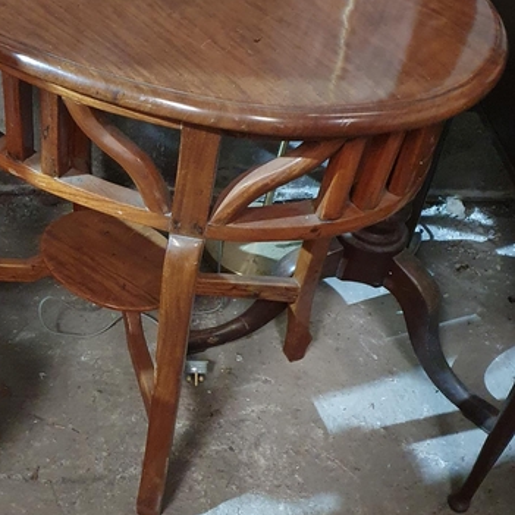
The wooden slat @ [27, 167] and the oval lower shelf @ [106, 260]: how much farther off is the second one?
It's 0.41 metres farther away.
Estimate the distance between the camera and point [295, 418].
Approximately 2.00 metres.
Which has the larger depth value, point [207, 94] or point [502, 235]?
The farther one is point [502, 235].
